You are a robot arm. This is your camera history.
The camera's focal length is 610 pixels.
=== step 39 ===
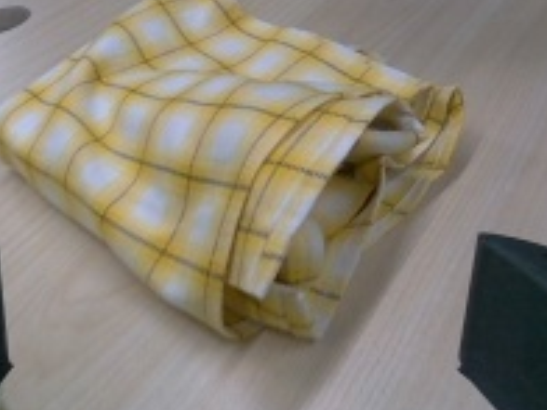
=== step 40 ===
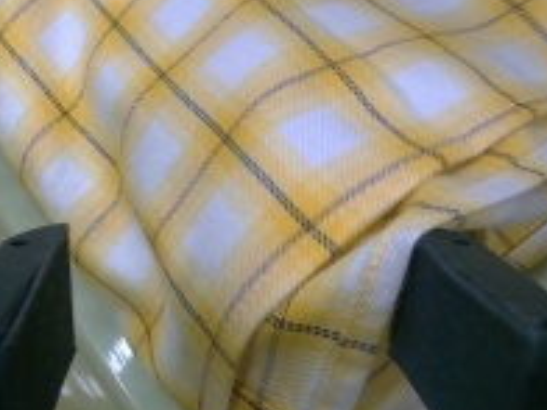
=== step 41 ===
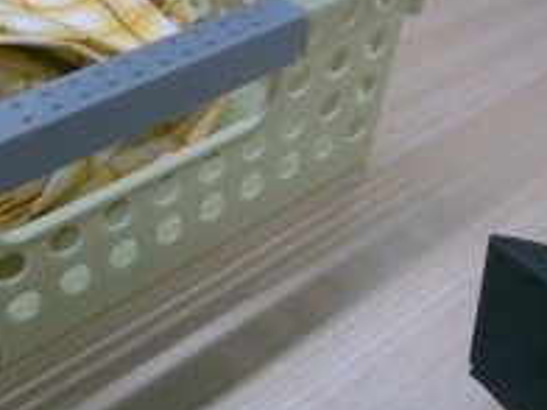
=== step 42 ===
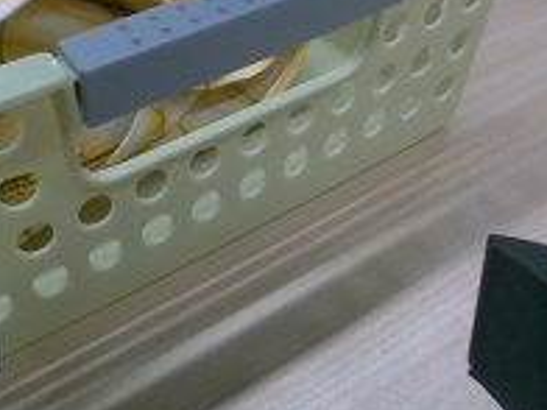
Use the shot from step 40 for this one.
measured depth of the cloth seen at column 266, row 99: 13.0 cm
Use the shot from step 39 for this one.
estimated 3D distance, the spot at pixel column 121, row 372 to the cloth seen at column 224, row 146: 8.7 cm
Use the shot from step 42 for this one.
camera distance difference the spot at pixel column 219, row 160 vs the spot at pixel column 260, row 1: 3.8 cm
